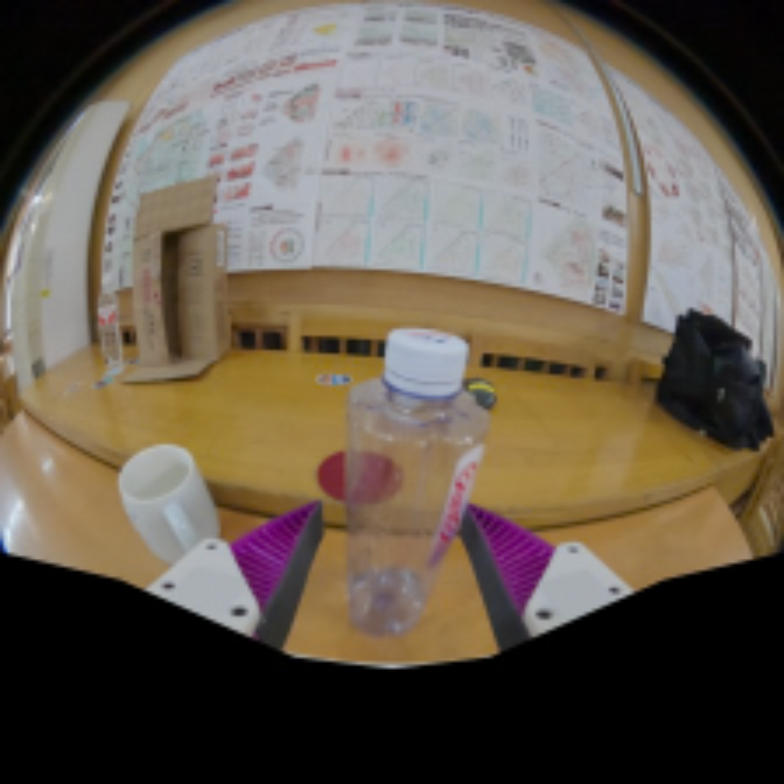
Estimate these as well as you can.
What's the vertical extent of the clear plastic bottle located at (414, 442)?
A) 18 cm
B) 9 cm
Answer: A
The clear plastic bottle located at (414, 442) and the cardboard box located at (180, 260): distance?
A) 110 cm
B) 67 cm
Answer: B
